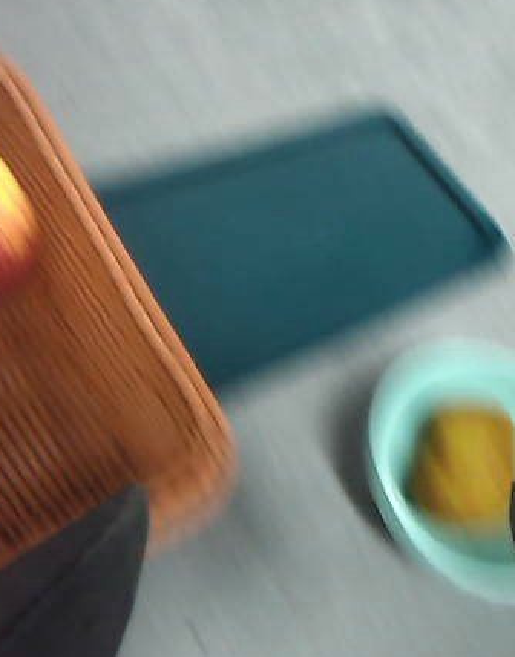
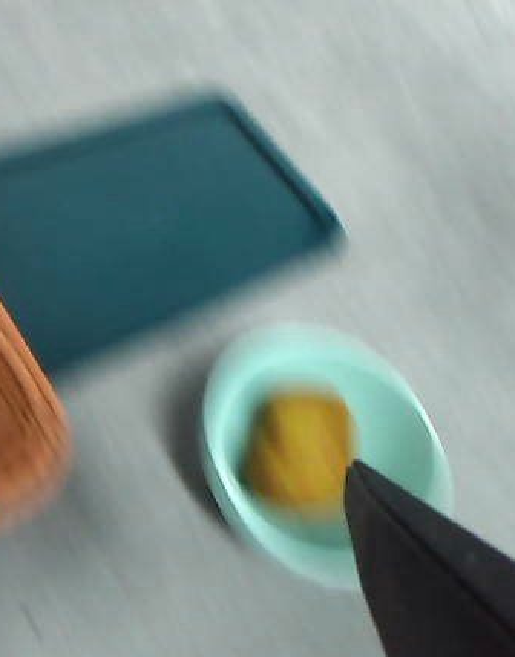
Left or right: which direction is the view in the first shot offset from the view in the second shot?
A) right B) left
B)
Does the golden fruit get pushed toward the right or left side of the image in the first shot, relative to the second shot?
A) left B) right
B)
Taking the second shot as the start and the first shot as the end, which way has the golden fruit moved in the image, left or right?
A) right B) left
A)
